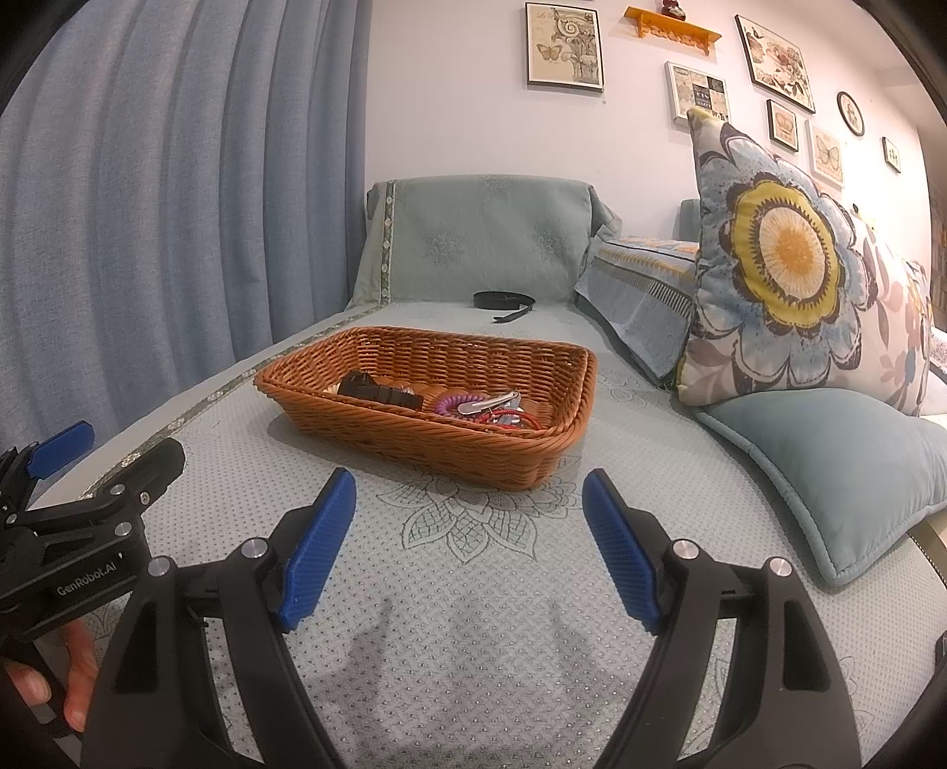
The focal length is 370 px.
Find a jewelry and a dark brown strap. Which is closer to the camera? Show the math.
Jewelry: at (480, 406), depth ≈ 31.1 cm
Dark brown strap: at (379, 392), depth ≈ 26.7 cm
Depths: 26.7 < 31.1
Answer: dark brown strap
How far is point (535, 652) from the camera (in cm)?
13.6
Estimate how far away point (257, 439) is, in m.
0.31
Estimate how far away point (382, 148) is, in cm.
119.0
